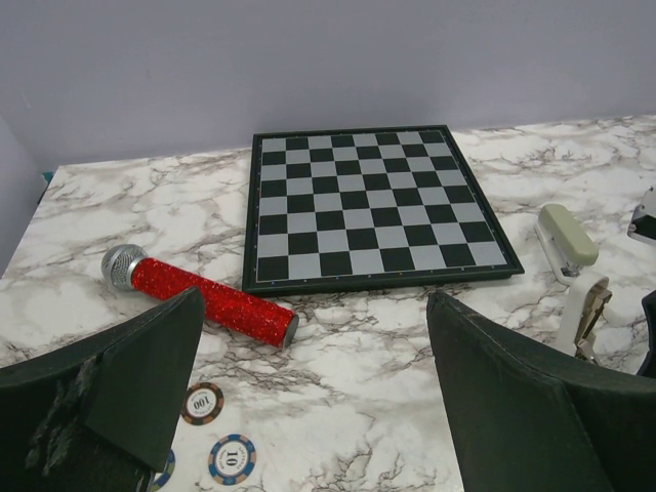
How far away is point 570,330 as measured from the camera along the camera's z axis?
350mm

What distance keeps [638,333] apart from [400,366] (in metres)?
0.26

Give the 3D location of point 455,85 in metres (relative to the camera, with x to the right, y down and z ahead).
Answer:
(0.199, -0.264, 0.636)

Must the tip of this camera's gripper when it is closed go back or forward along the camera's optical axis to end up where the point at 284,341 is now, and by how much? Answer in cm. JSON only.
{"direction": "forward", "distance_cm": 24.4}

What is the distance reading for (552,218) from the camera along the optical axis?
1.574ft

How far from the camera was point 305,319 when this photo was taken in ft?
1.42

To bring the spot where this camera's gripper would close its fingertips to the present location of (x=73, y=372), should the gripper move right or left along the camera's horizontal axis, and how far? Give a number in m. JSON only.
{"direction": "left", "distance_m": 0.043}

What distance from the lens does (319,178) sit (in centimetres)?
56.5

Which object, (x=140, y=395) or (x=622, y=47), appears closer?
(x=140, y=395)

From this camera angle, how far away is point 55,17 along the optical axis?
49.8 cm

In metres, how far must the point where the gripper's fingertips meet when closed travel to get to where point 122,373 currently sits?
0.07

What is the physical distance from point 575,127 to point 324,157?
1.491 ft

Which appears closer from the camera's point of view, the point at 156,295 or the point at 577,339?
the point at 577,339

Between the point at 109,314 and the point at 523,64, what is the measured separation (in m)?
0.68

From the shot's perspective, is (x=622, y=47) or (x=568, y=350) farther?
(x=622, y=47)

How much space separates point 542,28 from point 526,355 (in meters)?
0.68

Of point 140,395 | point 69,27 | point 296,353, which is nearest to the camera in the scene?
point 140,395

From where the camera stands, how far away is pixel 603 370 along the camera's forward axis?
77 mm

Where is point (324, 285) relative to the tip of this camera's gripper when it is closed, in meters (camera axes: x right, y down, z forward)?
(-0.001, 0.019, 0.292)

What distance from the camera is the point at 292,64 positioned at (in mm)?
578

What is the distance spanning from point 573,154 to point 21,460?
29.49 inches

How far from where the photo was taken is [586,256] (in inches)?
16.89

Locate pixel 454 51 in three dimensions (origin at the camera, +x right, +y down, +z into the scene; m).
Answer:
(0.186, -0.299, 0.598)

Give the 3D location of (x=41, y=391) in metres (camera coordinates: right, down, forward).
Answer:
(-0.049, 0.024, 0.067)

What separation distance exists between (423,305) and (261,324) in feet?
0.58

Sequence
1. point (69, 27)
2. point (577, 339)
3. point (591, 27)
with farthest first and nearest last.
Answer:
1. point (591, 27)
2. point (69, 27)
3. point (577, 339)

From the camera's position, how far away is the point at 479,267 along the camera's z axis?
45.5cm
